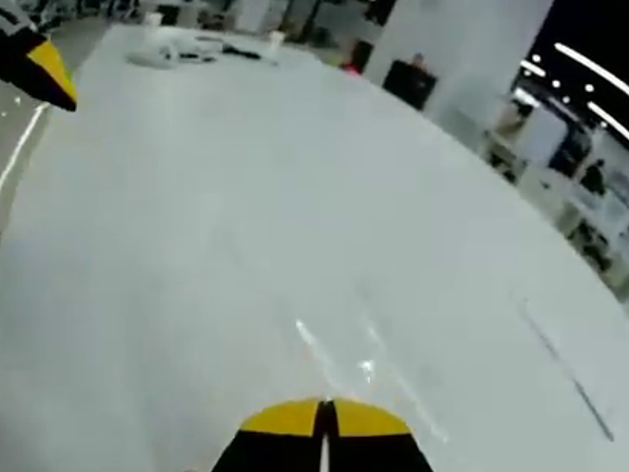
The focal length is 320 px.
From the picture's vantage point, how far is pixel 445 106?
2.35 m

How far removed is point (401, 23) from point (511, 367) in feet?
9.74

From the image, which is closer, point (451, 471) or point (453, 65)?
point (451, 471)

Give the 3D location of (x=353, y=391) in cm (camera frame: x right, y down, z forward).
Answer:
(2.8, 11.5, 22.0)

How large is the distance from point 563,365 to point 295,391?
0.38 m

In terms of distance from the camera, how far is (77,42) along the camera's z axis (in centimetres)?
263.5

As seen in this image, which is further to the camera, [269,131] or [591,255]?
[591,255]

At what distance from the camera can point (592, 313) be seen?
0.48 meters

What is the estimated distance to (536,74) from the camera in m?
3.54

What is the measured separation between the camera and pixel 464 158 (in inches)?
35.73

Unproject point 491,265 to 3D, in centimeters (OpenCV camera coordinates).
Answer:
(27.3, 4.6, 44.8)

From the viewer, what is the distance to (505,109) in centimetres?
209.0

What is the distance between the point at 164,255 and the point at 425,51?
108.17 inches

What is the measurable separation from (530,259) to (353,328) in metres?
0.47

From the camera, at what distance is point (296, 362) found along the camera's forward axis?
22.4 centimetres

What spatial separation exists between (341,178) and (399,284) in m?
0.20

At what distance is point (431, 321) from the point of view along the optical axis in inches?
12.08

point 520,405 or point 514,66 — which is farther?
point 514,66

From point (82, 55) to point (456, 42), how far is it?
361.2cm

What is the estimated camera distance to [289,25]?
4143mm

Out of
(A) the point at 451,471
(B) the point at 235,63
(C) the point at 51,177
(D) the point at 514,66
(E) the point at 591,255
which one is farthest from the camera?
(E) the point at 591,255

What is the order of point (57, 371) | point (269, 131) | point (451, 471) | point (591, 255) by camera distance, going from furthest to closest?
point (591, 255) > point (269, 131) > point (451, 471) > point (57, 371)

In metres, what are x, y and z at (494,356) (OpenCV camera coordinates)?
(0.195, 0.131, 0.296)
